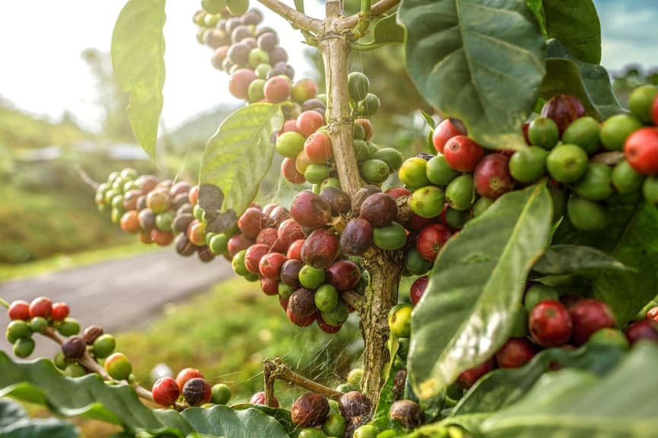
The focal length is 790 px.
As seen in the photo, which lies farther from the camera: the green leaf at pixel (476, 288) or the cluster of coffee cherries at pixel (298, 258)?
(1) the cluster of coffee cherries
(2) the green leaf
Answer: 1
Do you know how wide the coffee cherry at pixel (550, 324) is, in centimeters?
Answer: 1.3 centimeters
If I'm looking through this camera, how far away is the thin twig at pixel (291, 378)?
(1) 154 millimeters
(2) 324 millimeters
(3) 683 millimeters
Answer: 2
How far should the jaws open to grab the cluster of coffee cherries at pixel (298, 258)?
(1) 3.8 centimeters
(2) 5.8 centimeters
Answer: 2
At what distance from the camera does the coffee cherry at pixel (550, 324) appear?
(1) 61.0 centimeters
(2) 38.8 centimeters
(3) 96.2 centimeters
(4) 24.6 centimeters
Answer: 4
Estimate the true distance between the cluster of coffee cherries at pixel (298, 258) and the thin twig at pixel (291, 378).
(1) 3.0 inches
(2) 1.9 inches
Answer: 2
